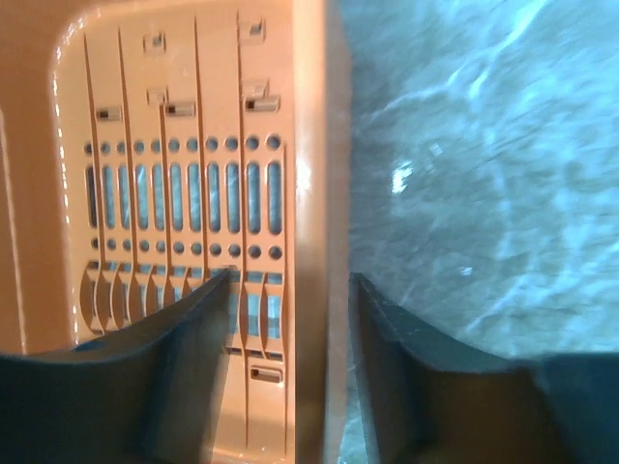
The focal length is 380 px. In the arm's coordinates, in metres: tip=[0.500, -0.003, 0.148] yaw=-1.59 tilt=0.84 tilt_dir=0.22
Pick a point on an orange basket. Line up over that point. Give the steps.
Orange basket: at (177, 145)
Spot straight below the gripper: (345, 247)
Offset right in the image ≈ -0.124 m
Offset up in the image ≈ 0.074 m
Image right, in the arm's axes = (cos(yaw), sin(yaw)) = (cos(-1.59), sin(-1.59)) = (-0.019, -1.000)
Image up, in the arm's axes = (-sin(yaw), cos(yaw)) = (1.000, -0.019)
Move = offset right × image right + offset up × image up = -0.124 × (-0.019, -1.000) + 0.074 × (1.000, -0.019) = (0.076, 0.123) m
Target = tip + move = (0.500, -0.003) + (0.076, 0.123) = (0.576, 0.120) m
Distance to move = √(0.076² + 0.123²) = 0.145 m
Lined up to begin with (within 0.02 m)? 0.145 ≥ 0.02, so no
